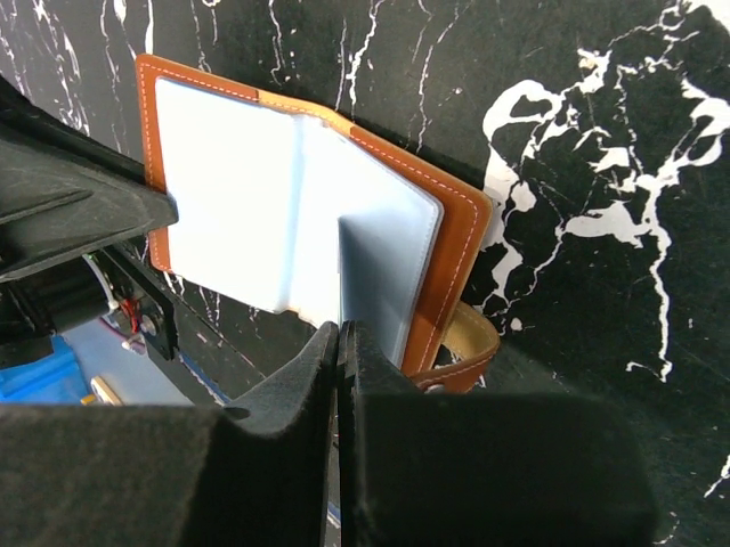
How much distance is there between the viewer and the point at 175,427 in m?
0.032

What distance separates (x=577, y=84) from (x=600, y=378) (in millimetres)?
85

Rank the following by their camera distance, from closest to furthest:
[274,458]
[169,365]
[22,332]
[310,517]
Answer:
[274,458], [310,517], [22,332], [169,365]

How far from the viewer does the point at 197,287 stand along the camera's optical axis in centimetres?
30.1

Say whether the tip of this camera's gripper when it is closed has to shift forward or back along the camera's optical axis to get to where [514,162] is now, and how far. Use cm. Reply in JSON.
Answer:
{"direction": "back", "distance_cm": 2.3}

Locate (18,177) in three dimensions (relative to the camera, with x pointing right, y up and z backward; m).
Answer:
(-0.143, 0.042, -0.183)

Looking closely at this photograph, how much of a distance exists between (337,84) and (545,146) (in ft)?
0.250

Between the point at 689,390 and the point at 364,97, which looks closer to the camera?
the point at 689,390

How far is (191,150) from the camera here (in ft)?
0.611

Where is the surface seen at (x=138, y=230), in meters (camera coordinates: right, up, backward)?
(-0.105, 0.022, -0.206)

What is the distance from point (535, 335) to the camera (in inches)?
5.72

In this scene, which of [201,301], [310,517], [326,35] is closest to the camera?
[310,517]

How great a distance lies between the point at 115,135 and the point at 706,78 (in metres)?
0.309

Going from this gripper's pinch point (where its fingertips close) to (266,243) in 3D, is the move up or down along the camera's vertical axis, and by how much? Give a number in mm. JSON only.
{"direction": "up", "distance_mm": 32}

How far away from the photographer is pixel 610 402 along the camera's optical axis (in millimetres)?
137

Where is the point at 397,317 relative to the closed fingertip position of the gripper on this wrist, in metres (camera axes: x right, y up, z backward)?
(0.019, 0.003, -0.008)

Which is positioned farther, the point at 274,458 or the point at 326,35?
the point at 326,35

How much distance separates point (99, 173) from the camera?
190 mm

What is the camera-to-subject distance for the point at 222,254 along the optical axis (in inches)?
8.21

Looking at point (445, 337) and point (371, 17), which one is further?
point (445, 337)

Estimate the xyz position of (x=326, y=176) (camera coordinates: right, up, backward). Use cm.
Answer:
(-1.5, 3.8, -17.0)

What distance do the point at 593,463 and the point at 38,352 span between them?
428mm

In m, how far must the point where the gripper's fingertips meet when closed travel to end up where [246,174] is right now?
0.078

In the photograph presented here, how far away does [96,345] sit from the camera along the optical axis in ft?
1.920

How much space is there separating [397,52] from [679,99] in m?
0.077

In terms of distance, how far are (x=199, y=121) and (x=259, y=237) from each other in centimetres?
5.2

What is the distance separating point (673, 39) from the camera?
94 mm
